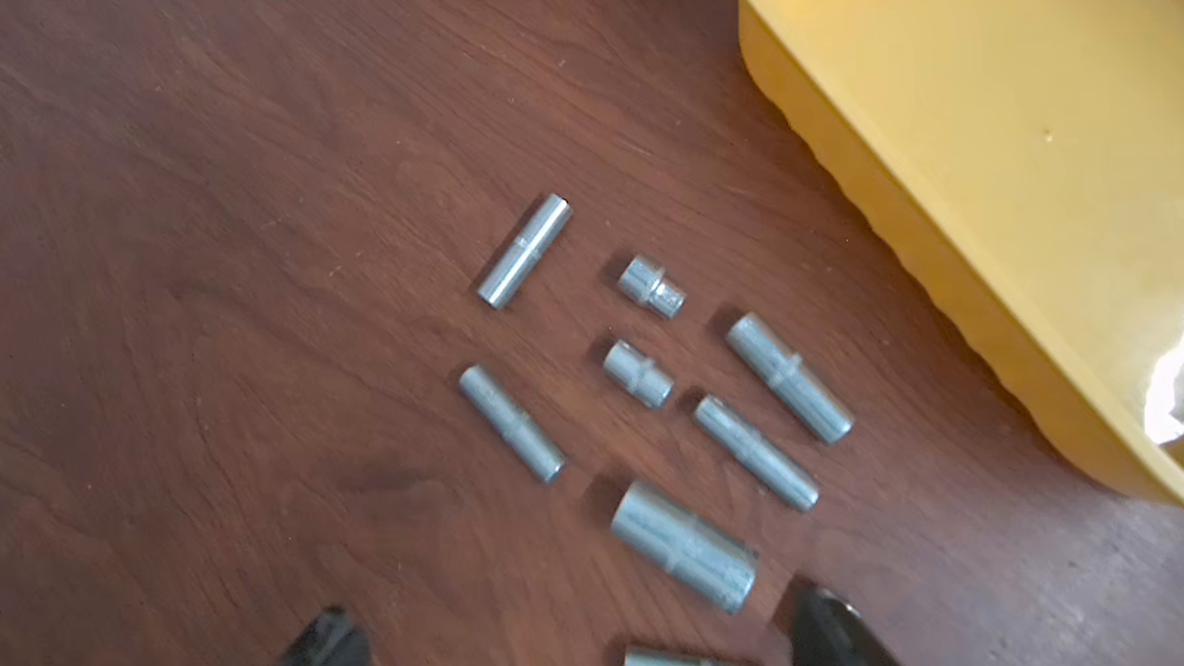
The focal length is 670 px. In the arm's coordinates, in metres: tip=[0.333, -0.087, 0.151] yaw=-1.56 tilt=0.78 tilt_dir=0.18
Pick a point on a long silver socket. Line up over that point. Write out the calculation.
Long silver socket: at (657, 527)
Going straight down, the gripper lands at: (652, 529)
Offset right in the image ≈ 0.001 m
Offset up in the image ≈ 0.000 m
Image right, in the arm's axes = (cos(yaw), sin(yaw)) = (cos(-1.56), sin(-1.56)) = (0.011, -1.000)
Image up, in the arm's axes = (-sin(yaw), cos(yaw)) = (1.000, 0.011)
Move = offset right × image right + offset up × image up = 0.001 × (0.011, -1.000) + 0.000 × (1.000, 0.011) = (0.000, -0.001) m
New position = tip + move = (0.333, -0.087) + (0.000, -0.001) = (0.333, -0.088) m
Distance to move = √(0.000² + (-0.001)²) = 0.001 m
Lined up to begin with (within 0.02 m)? 0.001 < 0.02, so yes
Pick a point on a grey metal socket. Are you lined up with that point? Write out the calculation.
Grey metal socket: at (478, 385)
Going straight down, the gripper lands at: (652, 529)
Offset right in the image ≈ -0.064 m
Offset up in the image ≈ 0.044 m
Image right, in the arm's axes = (cos(yaw), sin(yaw)) = (cos(-1.56), sin(-1.56)) = (0.011, -1.000)
Image up, in the arm's axes = (-sin(yaw), cos(yaw)) = (1.000, 0.011)
Move = offset right × image right + offset up × image up = -0.064 × (0.011, -1.000) + 0.044 × (1.000, 0.011) = (0.043, 0.064) m
New position = tip + move = (0.333, -0.087) + (0.043, 0.064) = (0.376, -0.023) m
Distance to move = √(0.043² + 0.064²) = 0.077 m
Lined up (within 0.02 m)? 0.077 ≥ 0.02, so no
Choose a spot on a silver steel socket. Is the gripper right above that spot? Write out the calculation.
Silver steel socket: at (517, 261)
Going straight down, the gripper lands at: (652, 529)
Offset right in the image ≈ -0.050 m
Offset up in the image ≈ 0.087 m
Image right, in the arm's axes = (cos(yaw), sin(yaw)) = (cos(-1.56), sin(-1.56)) = (0.011, -1.000)
Image up, in the arm's axes = (-sin(yaw), cos(yaw)) = (1.000, 0.011)
Move = offset right × image right + offset up × image up = -0.050 × (0.011, -1.000) + 0.087 × (1.000, 0.011) = (0.086, 0.051) m
New position = tip + move = (0.333, -0.087) + (0.086, 0.051) = (0.419, -0.036) m
Distance to move = √(0.086² + 0.051²) = 0.100 m
Lined up (within 0.02 m)? 0.100 ≥ 0.02, so no
